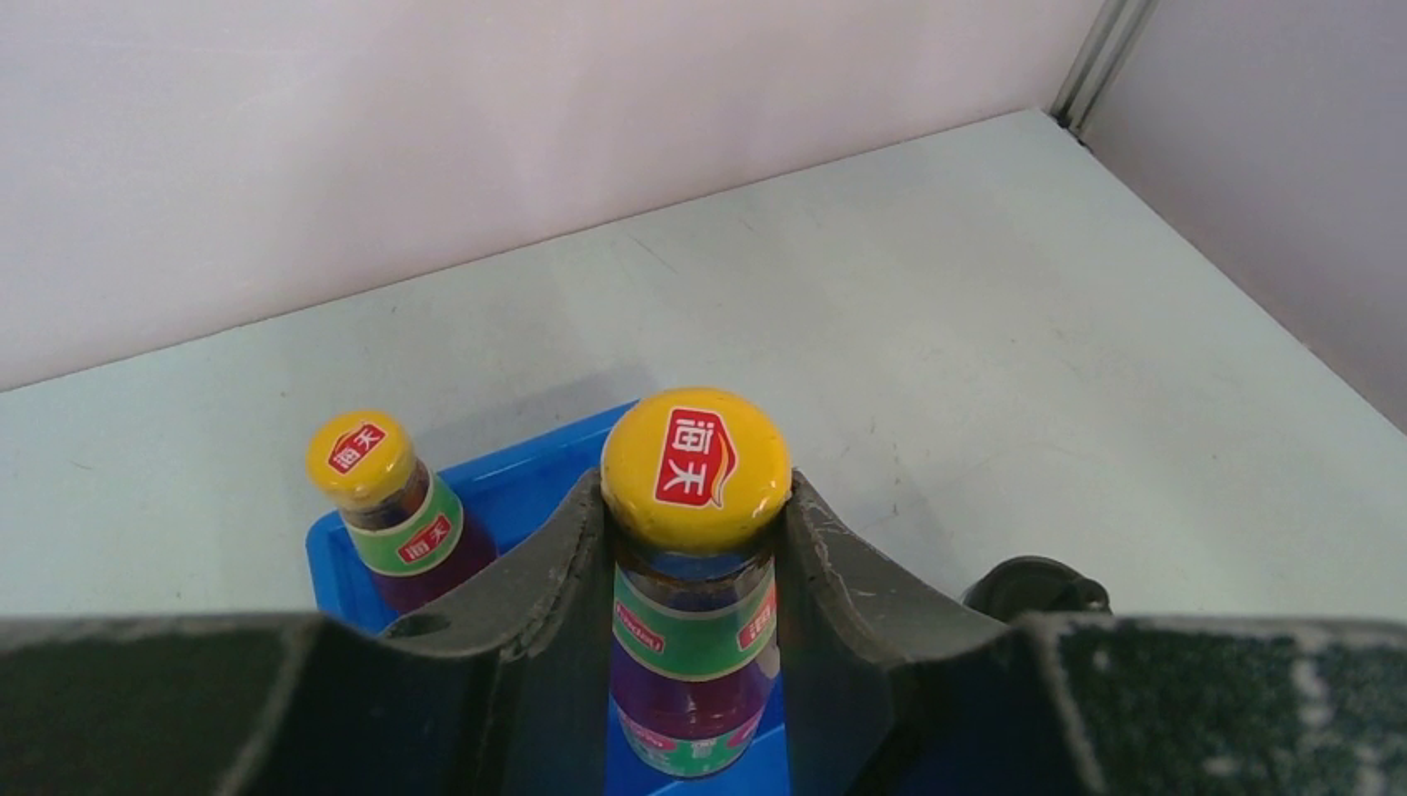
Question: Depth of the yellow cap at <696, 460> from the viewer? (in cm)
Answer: 12.0 centimeters

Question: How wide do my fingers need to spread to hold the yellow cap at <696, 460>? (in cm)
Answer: 3.2 centimeters

